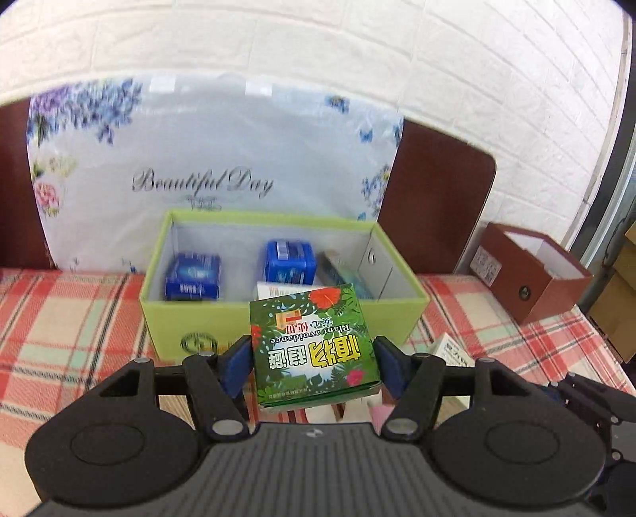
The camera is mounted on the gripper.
> With the gripper camera view in mind, would the green leafy-print box at (x=312, y=345) be wider than 100mm? True or false?
False
> Relative position in the image: is the brown box at (x=533, y=277) right or left of the plaid cloth at (x=69, y=329)?
right
> With the lime-green storage box at (x=182, y=329) as the destination, does the brown box at (x=533, y=277) travel closer to the camera or farther from the camera?
closer
> Toward which side of the frame must the lime-green storage box at (x=182, y=329) be moved to get to the brown box at (x=533, y=277)? Say left or right.
right
